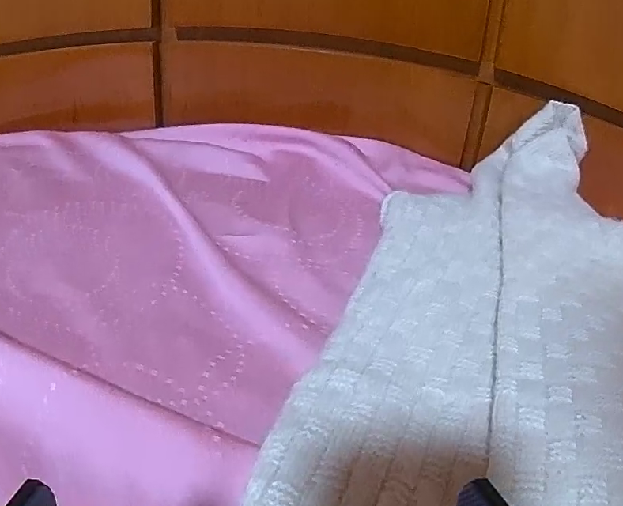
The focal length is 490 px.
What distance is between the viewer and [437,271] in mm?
322

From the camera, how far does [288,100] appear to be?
23.54 inches

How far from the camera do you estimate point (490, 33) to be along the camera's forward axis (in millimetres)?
513

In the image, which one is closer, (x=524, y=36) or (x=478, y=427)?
(x=478, y=427)

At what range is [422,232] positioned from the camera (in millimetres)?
360

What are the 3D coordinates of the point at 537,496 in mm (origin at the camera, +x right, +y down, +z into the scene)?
(102, 99, 176)

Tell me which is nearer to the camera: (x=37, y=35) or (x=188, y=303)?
(x=188, y=303)

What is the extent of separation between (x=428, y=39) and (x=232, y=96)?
256 mm

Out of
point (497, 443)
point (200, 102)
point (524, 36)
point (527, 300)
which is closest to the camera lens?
point (497, 443)

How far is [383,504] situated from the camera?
0.588ft

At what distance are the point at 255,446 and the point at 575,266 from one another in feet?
0.896

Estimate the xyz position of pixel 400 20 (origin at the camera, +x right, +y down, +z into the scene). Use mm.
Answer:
(110, -280, 527)

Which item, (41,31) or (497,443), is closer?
(497,443)

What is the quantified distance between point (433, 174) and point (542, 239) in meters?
0.216

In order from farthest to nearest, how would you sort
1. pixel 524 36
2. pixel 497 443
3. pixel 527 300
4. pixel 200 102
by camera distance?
pixel 200 102, pixel 524 36, pixel 527 300, pixel 497 443

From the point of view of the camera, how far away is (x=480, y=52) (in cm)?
52.7

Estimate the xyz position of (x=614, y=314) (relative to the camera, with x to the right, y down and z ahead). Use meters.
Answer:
(0.212, 0.031, 0.290)

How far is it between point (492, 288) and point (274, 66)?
1.332ft

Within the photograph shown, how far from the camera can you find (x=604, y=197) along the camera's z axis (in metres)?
0.573

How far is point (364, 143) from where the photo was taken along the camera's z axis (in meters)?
0.588

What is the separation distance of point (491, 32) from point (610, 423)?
466mm

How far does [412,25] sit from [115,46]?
37.9 centimetres

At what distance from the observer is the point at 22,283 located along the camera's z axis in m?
0.313
